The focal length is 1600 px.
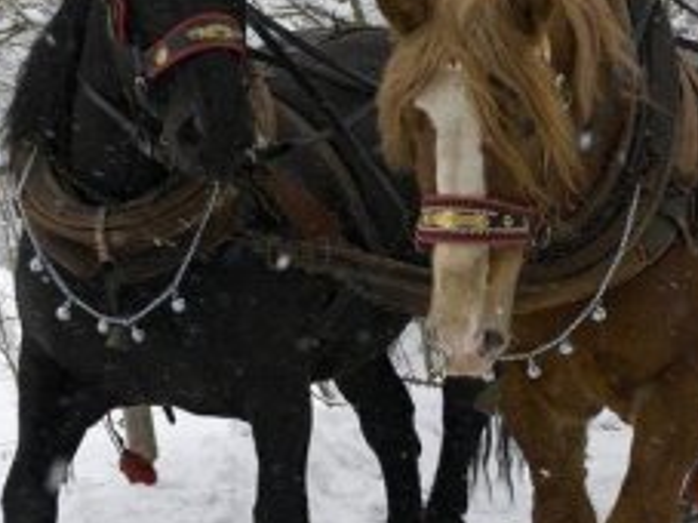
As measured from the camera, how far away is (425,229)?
3236mm

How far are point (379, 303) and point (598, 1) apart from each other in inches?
43.3

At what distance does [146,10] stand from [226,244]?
2.15ft

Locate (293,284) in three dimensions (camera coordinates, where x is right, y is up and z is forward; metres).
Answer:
(-0.14, -0.06, 4.14)

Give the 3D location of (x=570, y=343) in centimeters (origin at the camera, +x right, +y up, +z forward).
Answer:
(54, -20, 383)

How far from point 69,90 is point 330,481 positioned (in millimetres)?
3074

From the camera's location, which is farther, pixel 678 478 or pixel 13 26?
pixel 13 26

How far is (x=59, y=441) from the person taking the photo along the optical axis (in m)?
4.16

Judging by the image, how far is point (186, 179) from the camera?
389cm

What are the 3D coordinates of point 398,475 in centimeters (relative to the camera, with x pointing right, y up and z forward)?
(16, -70, 525)

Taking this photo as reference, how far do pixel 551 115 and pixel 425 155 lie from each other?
0.28 metres

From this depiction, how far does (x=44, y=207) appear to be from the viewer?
397 centimetres

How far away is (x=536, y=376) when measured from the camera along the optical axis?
3961 millimetres

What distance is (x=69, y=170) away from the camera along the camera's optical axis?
3985mm

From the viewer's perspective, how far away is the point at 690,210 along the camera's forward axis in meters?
3.77

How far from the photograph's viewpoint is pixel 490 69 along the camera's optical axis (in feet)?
10.7

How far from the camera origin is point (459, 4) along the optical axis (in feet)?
10.9

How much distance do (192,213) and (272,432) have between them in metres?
0.61

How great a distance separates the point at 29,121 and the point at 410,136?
1127 mm
